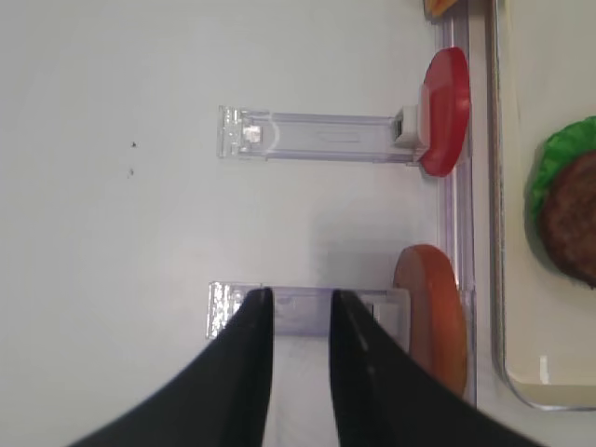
Pointing the fingers straight at the tomato slice at (x=446, y=111) calls for a shift of 4 in right and 1 in up.
To be level with the tomato slice at (x=446, y=111), the gripper must still advance 7 in.
